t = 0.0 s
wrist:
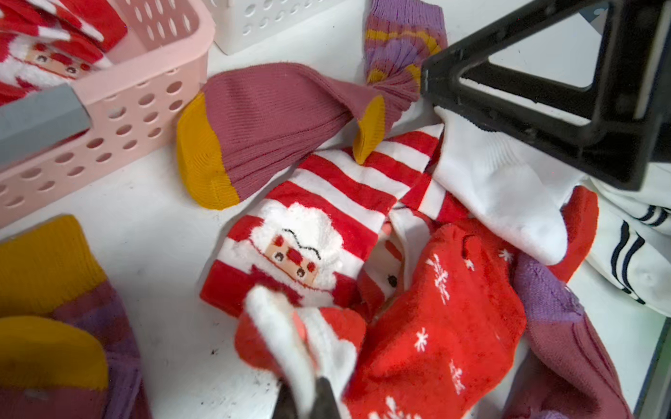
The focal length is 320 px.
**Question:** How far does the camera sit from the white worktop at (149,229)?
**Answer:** 7.1 in

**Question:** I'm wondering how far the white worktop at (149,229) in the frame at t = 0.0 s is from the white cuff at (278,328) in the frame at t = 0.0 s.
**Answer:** 5.2 in

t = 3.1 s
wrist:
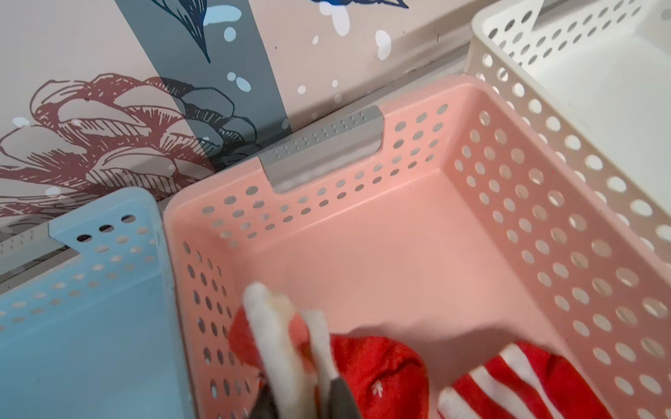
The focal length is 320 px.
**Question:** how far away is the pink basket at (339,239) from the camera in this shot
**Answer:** 10.0 in

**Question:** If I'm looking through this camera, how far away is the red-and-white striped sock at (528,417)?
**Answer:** 6.7 in

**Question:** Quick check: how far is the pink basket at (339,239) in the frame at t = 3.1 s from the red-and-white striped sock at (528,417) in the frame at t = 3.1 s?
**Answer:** 5.7 in

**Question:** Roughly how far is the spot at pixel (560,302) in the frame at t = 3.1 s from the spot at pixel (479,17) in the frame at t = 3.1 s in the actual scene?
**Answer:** 7.1 in

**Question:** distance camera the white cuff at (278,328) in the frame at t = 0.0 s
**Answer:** 3.5 in

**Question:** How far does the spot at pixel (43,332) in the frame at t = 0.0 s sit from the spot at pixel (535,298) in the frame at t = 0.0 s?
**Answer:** 10.6 in

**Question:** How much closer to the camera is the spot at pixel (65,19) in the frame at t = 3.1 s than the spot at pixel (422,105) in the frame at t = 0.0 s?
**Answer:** 4.2 in

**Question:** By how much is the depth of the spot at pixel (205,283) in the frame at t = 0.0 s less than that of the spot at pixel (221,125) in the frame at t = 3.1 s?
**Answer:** 4.5 in

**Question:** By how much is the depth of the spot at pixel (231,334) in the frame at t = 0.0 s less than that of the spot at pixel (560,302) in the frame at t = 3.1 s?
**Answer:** 1.3 in

